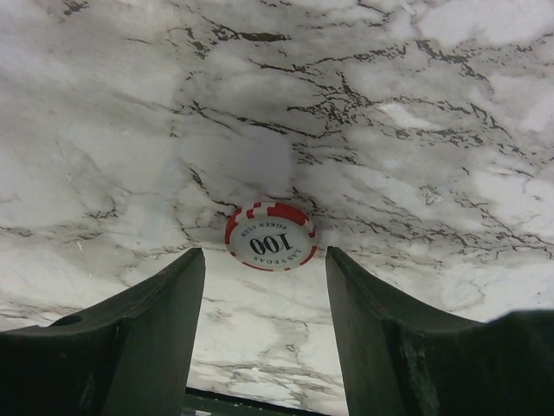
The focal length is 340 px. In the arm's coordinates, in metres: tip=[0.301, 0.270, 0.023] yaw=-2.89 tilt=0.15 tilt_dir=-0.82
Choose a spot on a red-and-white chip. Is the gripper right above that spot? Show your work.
Red-and-white chip: at (270, 237)
Where the gripper would land: (265, 254)
Offset right in the picture ≈ 0.002 m
Offset up in the picture ≈ 0.010 m
Picture right, in the arm's axes = (cos(yaw), sin(yaw)) = (cos(-2.89), sin(-2.89)) = (-0.969, -0.249)
Picture up, in the arm's axes = (-sin(yaw), cos(yaw)) = (0.249, -0.969)
Move = offset right · picture right + offset up · picture up = 0.002 · (-0.969, -0.249) + 0.010 · (0.249, -0.969) = (0.001, -0.010) m
Target = tip + move = (0.301, 0.270) + (0.001, -0.010) = (0.302, 0.260) m
Length of the move = √(0.001² + (-0.010)²) = 0.010 m
Lined up (within 0.02 m)? 0.010 < 0.02, so yes
